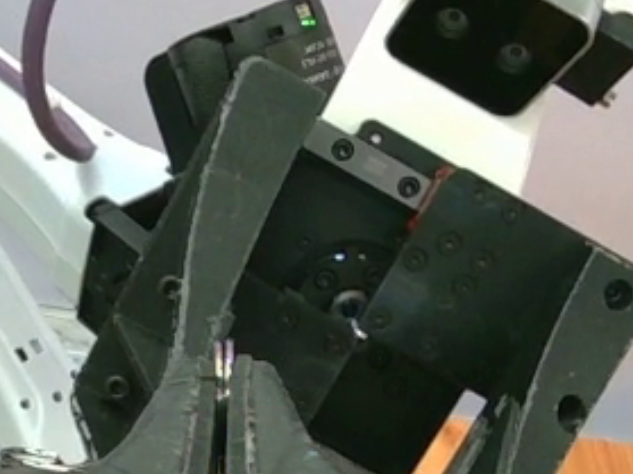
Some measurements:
the spot at (x=155, y=327) observed depth: 23.8 cm
the spot at (x=212, y=255) distance from viewpoint: 21.9 cm
the spot at (x=159, y=404) depth: 12.2 cm
camera-to-spot at (x=361, y=207) distance: 26.0 cm
the spot at (x=581, y=300) observed depth: 24.1 cm
